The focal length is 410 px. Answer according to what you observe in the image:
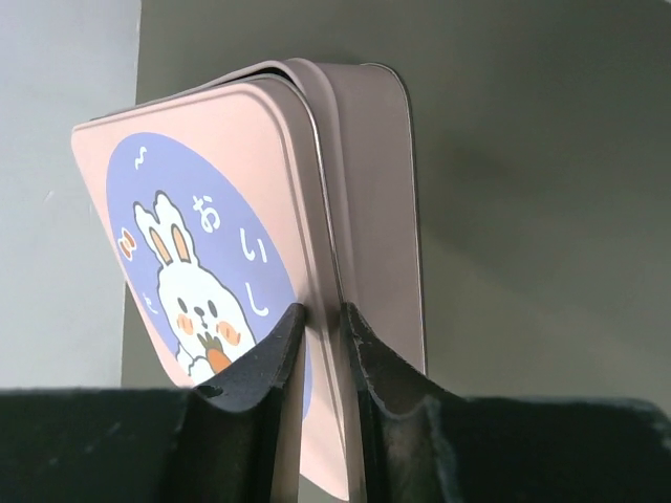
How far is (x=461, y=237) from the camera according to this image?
169 millimetres

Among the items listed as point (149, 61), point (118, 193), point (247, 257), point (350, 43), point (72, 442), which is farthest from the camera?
point (149, 61)

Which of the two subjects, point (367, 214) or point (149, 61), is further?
point (149, 61)

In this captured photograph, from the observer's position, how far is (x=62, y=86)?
0.290m

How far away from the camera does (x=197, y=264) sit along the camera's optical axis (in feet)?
0.603

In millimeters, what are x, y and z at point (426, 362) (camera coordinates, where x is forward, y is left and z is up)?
(200, -44, -52)

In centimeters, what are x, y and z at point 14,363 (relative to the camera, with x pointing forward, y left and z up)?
(44.6, 35.3, -11.9)

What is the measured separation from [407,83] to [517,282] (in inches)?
3.57

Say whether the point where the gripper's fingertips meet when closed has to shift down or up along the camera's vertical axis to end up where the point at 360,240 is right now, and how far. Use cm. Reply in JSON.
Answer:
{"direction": "up", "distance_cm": 2.5}

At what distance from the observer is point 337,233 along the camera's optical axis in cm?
13.7

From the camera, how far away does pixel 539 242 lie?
0.149 metres

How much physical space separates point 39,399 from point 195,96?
0.128 m

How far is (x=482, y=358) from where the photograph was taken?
0.178 metres

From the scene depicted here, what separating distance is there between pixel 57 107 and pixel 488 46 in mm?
302

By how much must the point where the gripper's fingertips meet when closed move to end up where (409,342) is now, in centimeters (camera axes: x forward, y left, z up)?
(3.8, -3.7, -1.9)

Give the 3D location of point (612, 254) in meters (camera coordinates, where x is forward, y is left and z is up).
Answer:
(0.134, -0.091, 0.000)

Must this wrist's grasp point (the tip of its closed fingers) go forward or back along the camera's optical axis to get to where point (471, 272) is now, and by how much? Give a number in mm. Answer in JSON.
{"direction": "forward", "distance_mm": 22}

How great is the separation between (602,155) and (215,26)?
212 mm

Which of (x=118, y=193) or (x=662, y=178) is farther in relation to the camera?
(x=118, y=193)

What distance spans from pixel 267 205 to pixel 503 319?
0.105m

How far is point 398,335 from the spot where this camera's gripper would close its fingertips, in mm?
45

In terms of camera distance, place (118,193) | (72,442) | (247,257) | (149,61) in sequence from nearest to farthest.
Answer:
(72,442) → (247,257) → (118,193) → (149,61)

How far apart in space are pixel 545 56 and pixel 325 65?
7.1 centimetres

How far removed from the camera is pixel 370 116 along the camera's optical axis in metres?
0.147

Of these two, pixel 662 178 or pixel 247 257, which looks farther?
pixel 247 257

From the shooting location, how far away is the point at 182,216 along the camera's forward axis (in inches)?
6.94

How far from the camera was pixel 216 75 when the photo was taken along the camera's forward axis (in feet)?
0.811
